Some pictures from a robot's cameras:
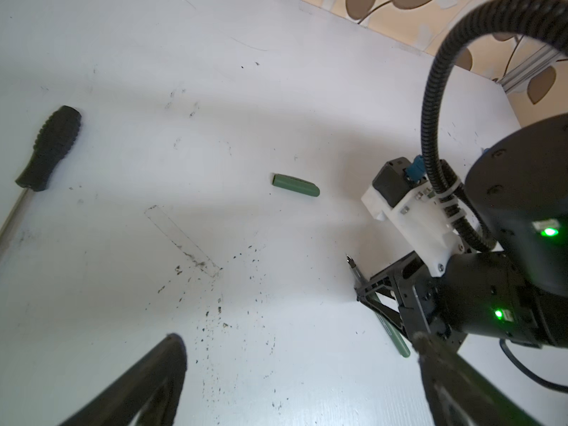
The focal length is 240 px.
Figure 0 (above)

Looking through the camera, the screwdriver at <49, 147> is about 21cm away.
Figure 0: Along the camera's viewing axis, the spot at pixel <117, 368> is 19cm out.
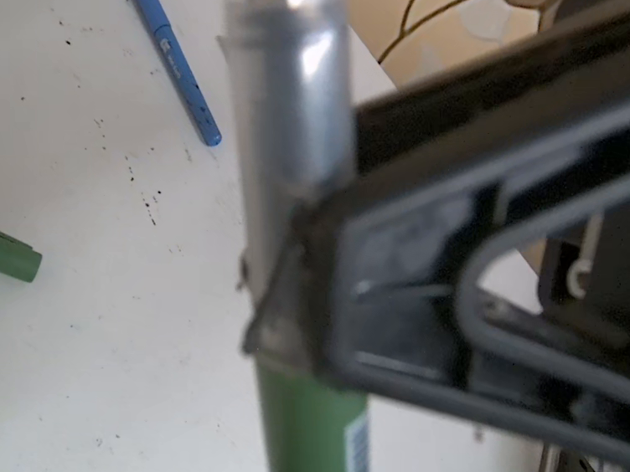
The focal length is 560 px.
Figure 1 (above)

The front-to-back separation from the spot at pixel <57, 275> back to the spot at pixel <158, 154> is 7cm.
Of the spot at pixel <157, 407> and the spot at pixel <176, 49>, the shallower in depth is the spot at pixel <157, 407>.
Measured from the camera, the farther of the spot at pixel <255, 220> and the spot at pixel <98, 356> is the spot at pixel <98, 356>.
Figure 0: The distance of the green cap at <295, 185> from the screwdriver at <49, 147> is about 22cm.
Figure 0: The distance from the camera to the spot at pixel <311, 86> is 36cm.
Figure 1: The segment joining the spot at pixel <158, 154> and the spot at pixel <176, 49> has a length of 8cm.
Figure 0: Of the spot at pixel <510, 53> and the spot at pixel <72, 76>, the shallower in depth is the spot at pixel <72, 76>.
